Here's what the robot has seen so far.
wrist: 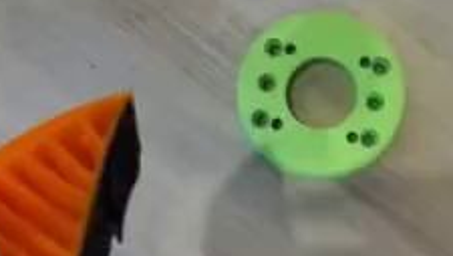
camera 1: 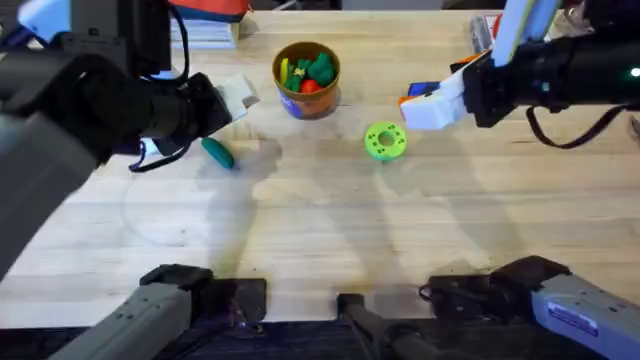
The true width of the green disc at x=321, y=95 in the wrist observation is 87 mm.
